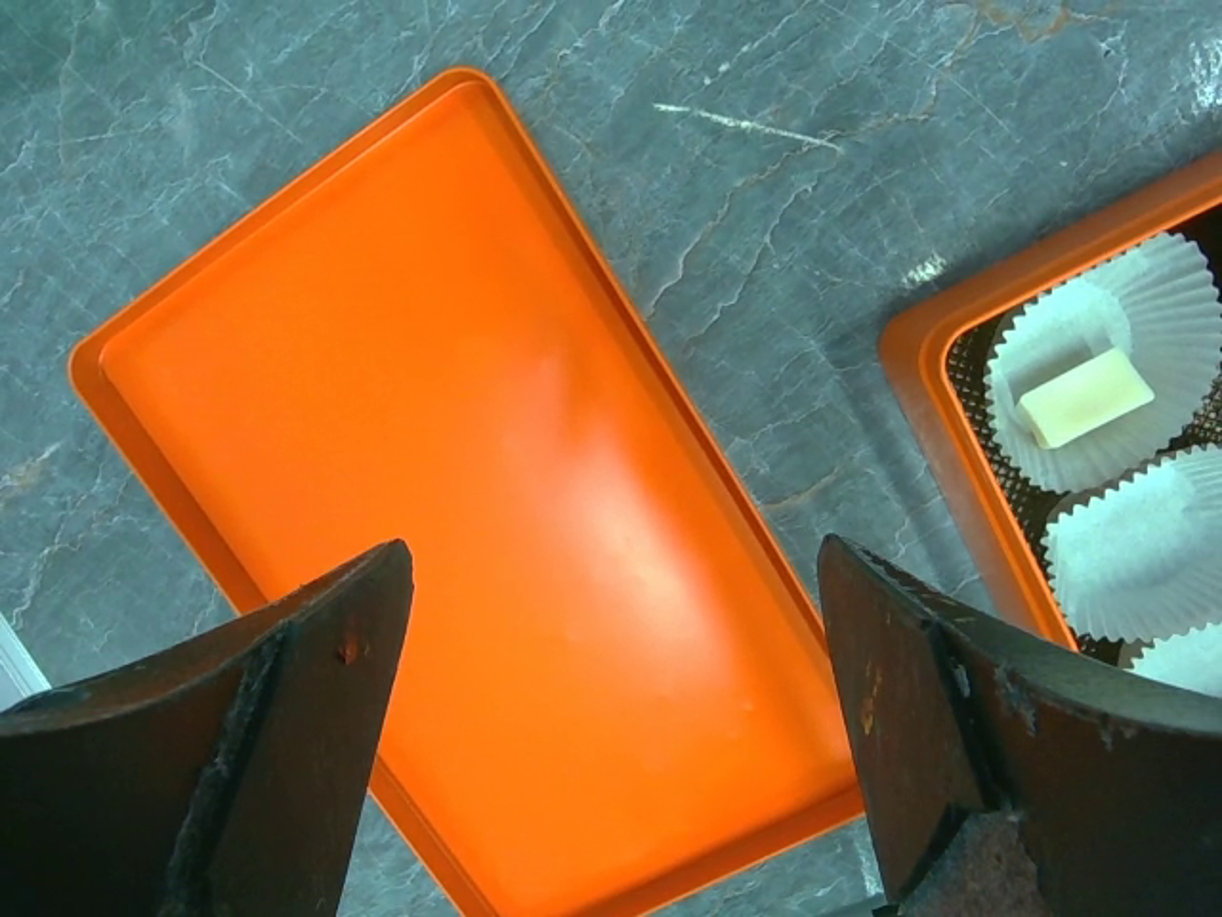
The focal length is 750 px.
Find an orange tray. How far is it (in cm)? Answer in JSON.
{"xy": [409, 354], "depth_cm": 28.8}
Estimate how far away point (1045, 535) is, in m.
0.256
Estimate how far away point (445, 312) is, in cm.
28.4
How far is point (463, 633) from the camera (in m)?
0.311
